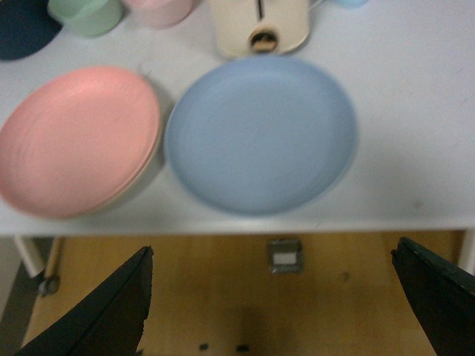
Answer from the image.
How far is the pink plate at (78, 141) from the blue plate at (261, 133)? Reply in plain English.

Estimated: 25.3 centimeters.

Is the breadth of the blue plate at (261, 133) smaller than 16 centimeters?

nope

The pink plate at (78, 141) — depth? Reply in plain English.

40.6 centimeters or so.

